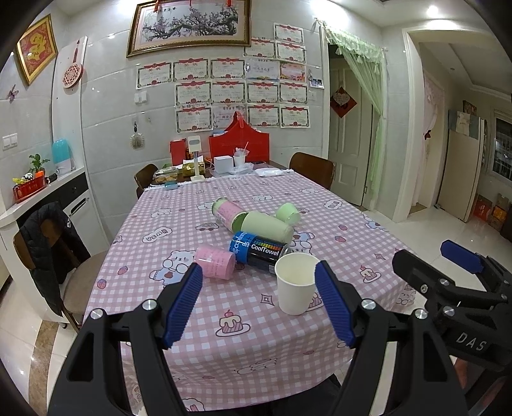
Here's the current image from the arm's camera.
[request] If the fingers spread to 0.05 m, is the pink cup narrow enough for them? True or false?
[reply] false
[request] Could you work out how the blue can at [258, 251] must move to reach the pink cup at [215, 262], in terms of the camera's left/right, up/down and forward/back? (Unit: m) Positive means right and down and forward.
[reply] -0.078, +0.019, -0.020
